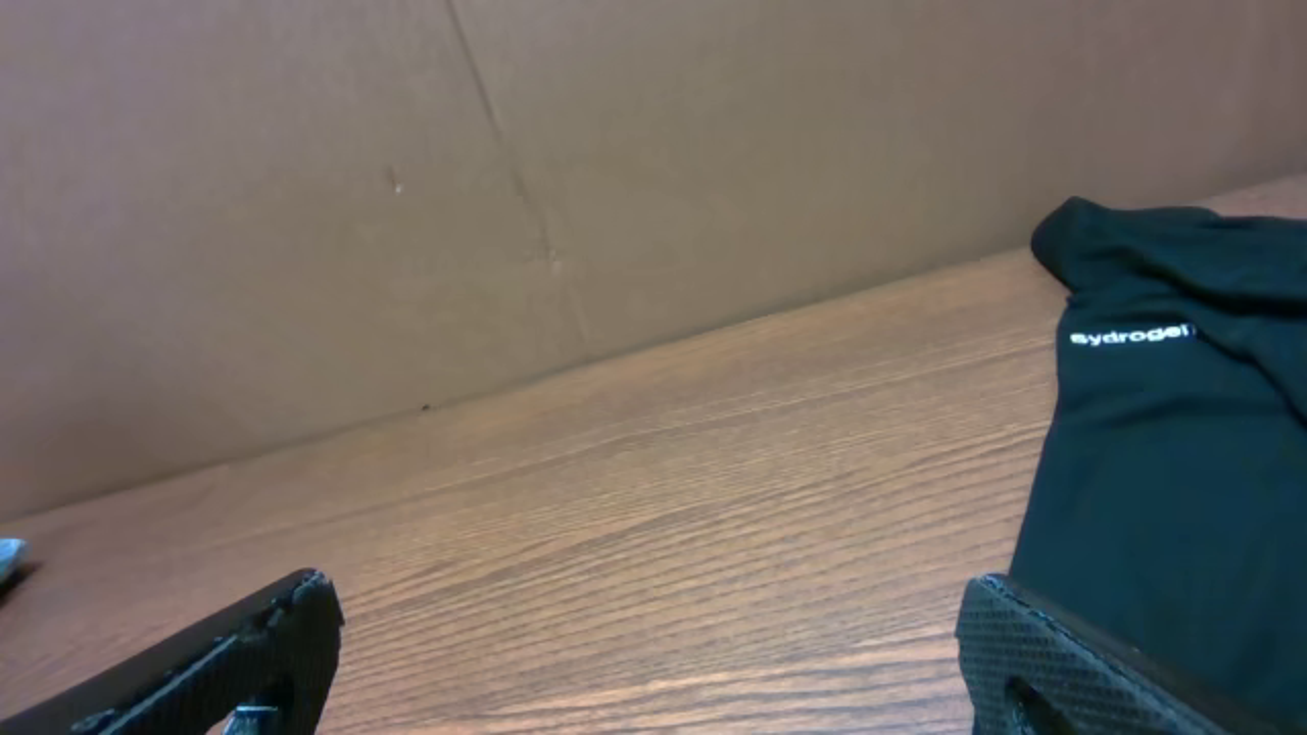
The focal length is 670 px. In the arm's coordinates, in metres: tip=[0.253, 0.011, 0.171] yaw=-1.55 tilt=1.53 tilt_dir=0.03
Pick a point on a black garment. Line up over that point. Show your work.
Black garment: pixel (1165, 531)
Going straight down, the gripper lands: below the image
Gap right in the image: about 0.176 m
Gap up in the image: about 0.153 m
Image right, in the arm's axes = (cos(yaw), sin(yaw)) = (cos(-1.55), sin(-1.55)) = (0.021, -1.000)
Image up, in the arm's axes = (-sin(yaw), cos(yaw)) = (1.000, 0.021)
Move = gap right * image right + gap up * image up = 0.176 * (0.021, -1.000) + 0.153 * (1.000, 0.021) = (0.157, -0.173) m
Goal = tip + move = (0.253, 0.011) + (0.157, -0.173) = (0.410, -0.162) m
Distance to move = sqrt(0.157^2 + (-0.173)^2) = 0.234 m
Lined up to begin with (within 0.02 m)? 0.234 >= 0.02, so no
